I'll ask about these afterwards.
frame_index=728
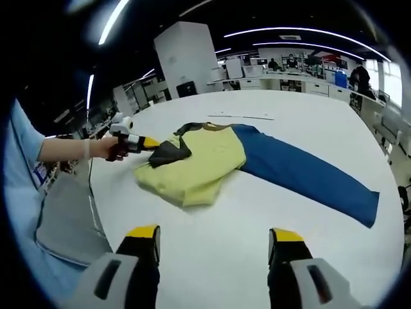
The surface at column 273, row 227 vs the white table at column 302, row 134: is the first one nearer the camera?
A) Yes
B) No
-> A
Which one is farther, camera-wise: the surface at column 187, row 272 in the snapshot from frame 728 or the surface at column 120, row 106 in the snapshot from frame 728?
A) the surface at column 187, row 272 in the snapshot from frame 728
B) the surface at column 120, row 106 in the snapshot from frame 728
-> B
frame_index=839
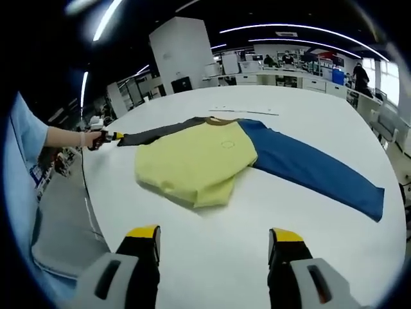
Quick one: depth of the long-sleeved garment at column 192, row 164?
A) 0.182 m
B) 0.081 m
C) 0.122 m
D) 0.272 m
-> D
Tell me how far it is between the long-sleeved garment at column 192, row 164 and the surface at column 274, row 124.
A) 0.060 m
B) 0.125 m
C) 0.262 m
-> C
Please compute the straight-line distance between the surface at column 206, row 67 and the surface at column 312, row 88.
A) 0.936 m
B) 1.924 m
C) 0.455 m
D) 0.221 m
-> B
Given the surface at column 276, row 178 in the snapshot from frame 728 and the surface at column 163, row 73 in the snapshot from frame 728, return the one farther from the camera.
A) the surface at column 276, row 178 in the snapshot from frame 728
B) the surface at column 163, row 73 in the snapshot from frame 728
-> B
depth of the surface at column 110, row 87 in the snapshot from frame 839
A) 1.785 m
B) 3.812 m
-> B
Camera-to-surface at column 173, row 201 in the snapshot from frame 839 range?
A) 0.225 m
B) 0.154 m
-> A
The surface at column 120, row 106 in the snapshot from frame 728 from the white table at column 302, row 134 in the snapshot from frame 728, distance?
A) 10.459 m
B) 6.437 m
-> B
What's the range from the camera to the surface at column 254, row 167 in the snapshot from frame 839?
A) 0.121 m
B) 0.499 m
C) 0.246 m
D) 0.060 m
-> C
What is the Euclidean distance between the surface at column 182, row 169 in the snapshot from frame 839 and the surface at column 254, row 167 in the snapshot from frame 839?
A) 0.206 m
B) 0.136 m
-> B
